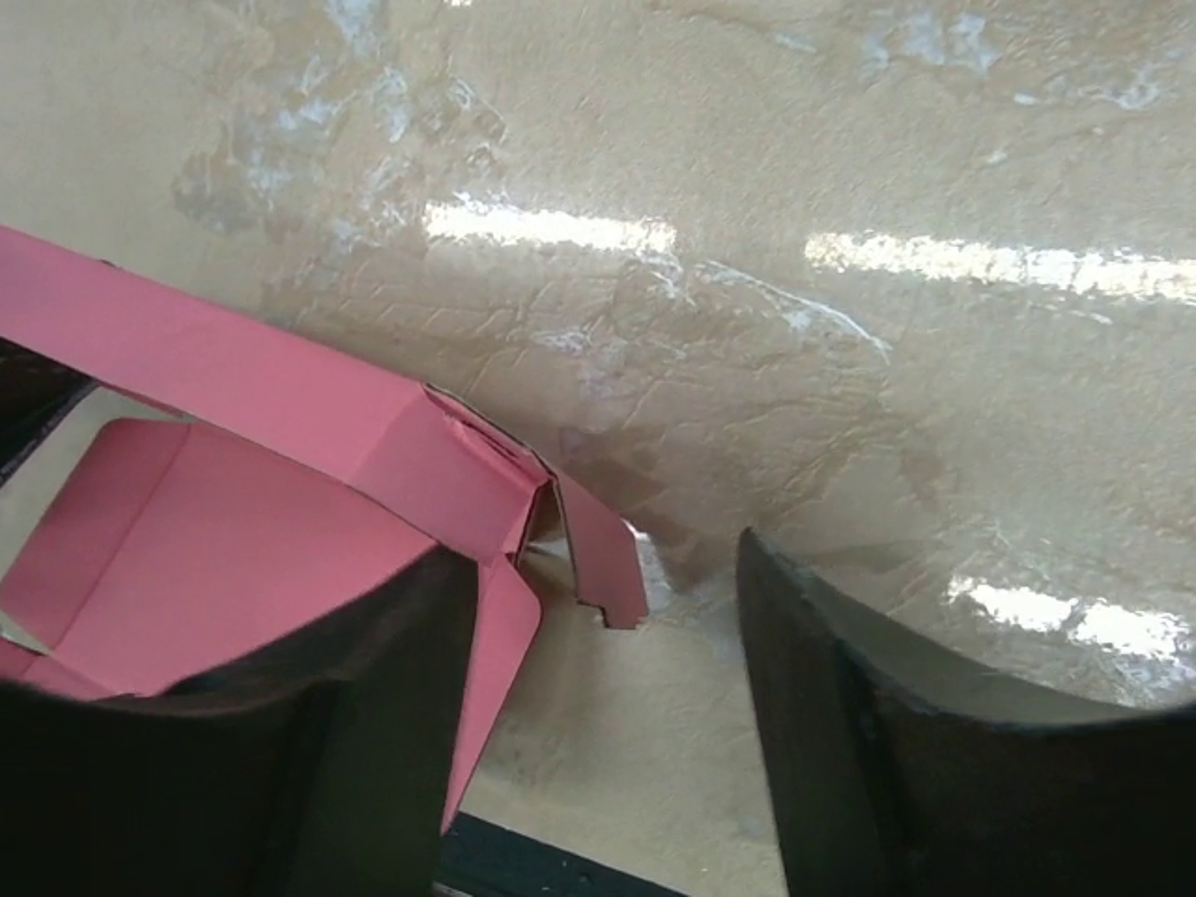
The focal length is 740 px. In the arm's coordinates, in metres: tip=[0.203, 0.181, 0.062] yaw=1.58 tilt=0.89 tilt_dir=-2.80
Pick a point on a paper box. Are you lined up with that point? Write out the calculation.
Paper box: pixel (206, 537)
Spot straight below the gripper: (678, 519)
Gap right in the image: about -0.136 m
Gap up in the image: about -0.009 m
Image right, in the arm's axes = (cos(yaw), sin(yaw)) = (cos(1.58), sin(1.58)) = (-0.009, 1.000)
Image up, in the arm's axes = (-sin(yaw), cos(yaw)) = (-1.000, -0.009)
Move = gap right * image right + gap up * image up = -0.136 * (-0.009, 1.000) + (-0.009) * (-1.000, -0.009) = (0.010, -0.136) m
Target = tip + move = (0.203, 0.181) + (0.010, -0.136) = (0.213, 0.045) m
Distance to move = sqrt(0.010^2 + (-0.136)^2) = 0.136 m
Lined up (within 0.02 m)? 0.136 >= 0.02, so no
